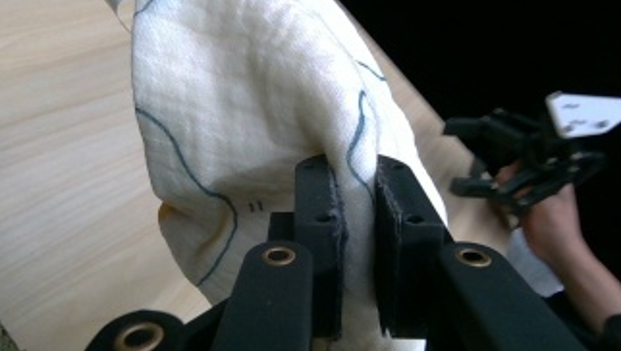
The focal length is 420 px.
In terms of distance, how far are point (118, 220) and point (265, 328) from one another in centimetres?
24.3

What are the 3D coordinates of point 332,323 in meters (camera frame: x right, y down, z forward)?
(0.004, 0.029, 0.083)

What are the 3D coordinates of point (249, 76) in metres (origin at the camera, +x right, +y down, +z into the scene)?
(-0.016, -0.026, 0.110)

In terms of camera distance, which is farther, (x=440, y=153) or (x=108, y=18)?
(x=440, y=153)

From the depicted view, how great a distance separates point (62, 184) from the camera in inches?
10.22

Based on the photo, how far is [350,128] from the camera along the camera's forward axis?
9.3cm

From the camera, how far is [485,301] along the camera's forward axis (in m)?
0.061

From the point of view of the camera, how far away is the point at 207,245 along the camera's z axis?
140mm

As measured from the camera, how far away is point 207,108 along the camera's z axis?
115 mm

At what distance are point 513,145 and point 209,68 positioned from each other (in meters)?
0.417

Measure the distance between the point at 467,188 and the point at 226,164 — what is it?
1.164ft

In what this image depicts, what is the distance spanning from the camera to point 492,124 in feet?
1.514

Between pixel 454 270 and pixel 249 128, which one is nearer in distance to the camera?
pixel 454 270

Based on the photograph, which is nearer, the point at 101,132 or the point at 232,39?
the point at 232,39

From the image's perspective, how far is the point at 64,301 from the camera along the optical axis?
0.765 feet

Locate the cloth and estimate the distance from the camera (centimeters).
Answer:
[242, 97], 11.3 centimeters

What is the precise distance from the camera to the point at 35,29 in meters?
0.297

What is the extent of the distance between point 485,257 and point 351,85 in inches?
1.84
